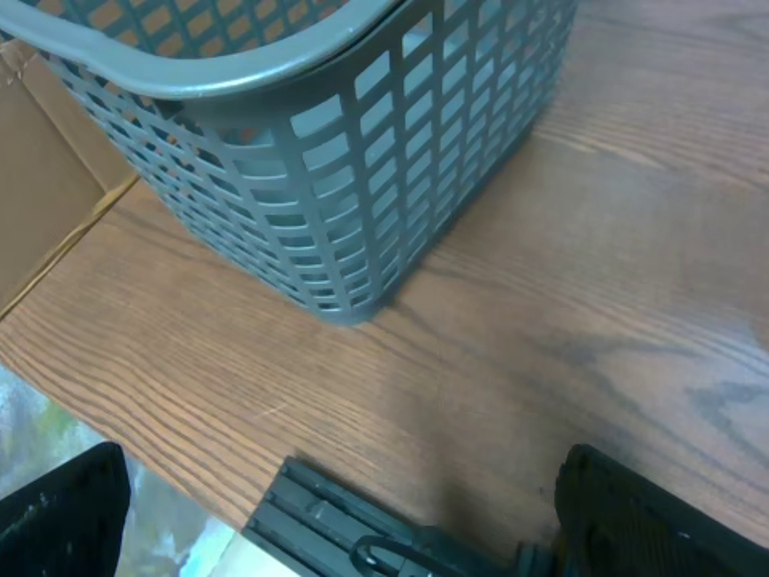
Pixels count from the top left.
**Question:** If the gripper were to line up with the basket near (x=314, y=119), would it shift left or right?
**Answer:** Pretty sure it's left.

**Question:** find the forward offset of the basket from the fingertips along the tool axis
A rough figure will do.
**Answer:** 17 centimetres along the approach axis.

**Question:** Vertical offset of the basket w.r.t. gripper axis, gripper frame. A rough figure will do.
**Answer:** A correction of 4 centimetres up.

